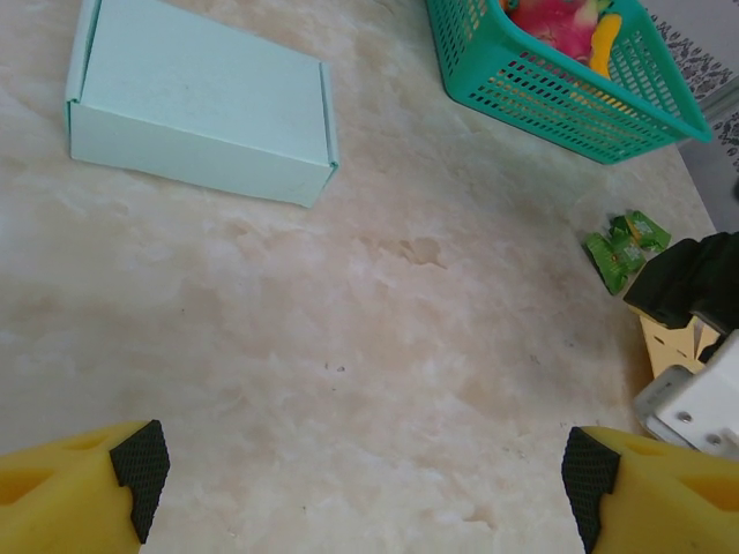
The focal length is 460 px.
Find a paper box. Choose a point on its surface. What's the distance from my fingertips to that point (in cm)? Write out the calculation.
Where the fingertips would meet: pixel (365, 446), depth ≈ 9.4 cm
Paper box: pixel (183, 97), depth ≈ 25.9 cm
Ahead = object depth − fingertip depth = 25.9 − 9.4 = 16.5 cm
Right of the fingertips ≈ -10.3 cm
Down from the fingertips ≈ -14.0 cm
Total distance = √(ahead² + right² + down²) = √(16.5² + (-10.3)² + (-14.0)²) = 24.0 cm
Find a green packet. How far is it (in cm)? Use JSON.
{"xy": [617, 256], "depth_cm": 48.4}
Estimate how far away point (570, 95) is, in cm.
45.6
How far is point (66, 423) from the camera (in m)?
0.205
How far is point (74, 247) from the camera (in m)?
0.238
